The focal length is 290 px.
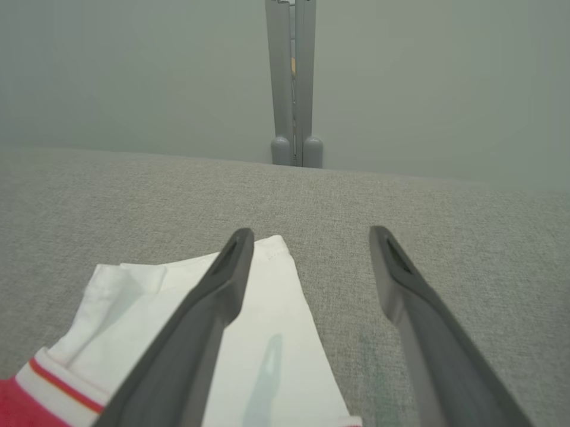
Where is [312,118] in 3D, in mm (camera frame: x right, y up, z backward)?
(55, 187, -573)

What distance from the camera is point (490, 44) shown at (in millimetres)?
433

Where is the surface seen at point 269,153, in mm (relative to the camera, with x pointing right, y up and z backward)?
(-32, 130, -636)

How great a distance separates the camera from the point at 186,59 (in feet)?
1.74

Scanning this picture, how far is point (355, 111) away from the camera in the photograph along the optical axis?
0.55m

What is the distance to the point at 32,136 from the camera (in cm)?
71.3

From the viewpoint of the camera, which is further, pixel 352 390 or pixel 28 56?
pixel 28 56

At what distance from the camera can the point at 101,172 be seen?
0.983 feet

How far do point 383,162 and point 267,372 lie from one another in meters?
0.54

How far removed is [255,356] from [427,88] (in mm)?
522

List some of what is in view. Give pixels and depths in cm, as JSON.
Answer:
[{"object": "white sleeve", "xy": [276, 332], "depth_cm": 16.5}, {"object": "grey post", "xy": [304, 84], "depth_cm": 52.9}]

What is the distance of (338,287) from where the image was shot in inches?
7.35

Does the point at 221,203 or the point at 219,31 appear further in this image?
the point at 219,31

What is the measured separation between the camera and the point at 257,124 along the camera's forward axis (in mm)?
594

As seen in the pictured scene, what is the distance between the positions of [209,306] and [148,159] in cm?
30.2

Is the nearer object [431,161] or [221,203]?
[221,203]

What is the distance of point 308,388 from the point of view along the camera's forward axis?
0.14 m

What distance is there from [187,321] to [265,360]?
0.10 m
